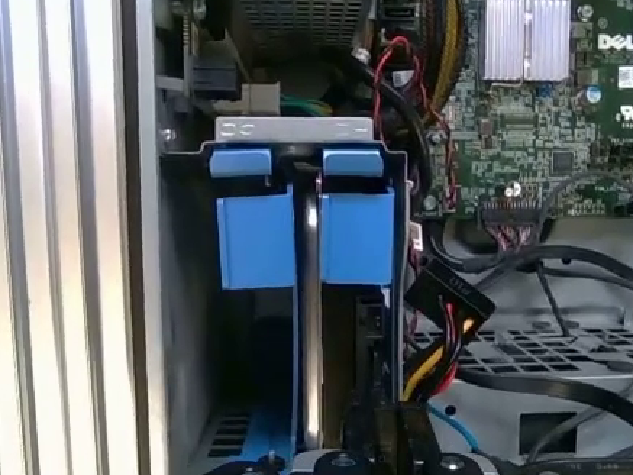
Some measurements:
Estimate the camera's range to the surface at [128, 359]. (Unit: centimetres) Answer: 32.1
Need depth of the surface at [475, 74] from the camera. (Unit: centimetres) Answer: 29.7
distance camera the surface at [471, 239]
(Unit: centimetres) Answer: 31.0
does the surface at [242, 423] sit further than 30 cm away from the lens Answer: No
